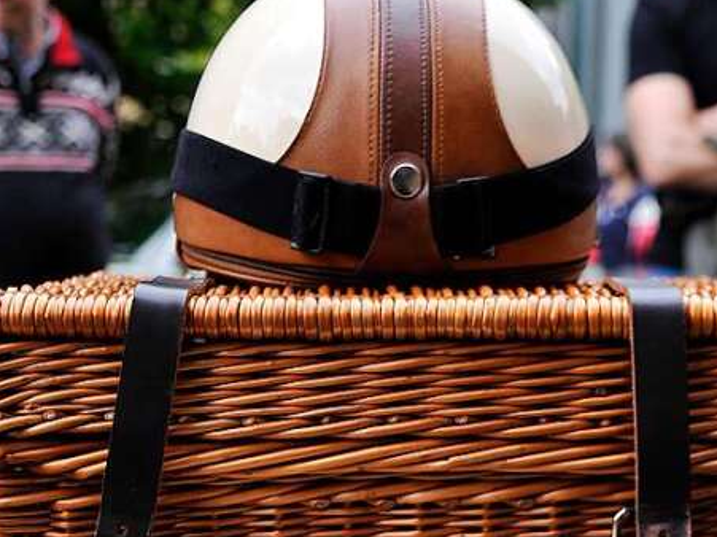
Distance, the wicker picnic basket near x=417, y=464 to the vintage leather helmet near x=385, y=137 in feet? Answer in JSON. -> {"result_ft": 0.7}
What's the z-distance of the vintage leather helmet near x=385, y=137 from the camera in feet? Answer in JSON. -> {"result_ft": 4.7}
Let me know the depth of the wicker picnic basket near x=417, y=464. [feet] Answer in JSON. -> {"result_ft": 4.4}
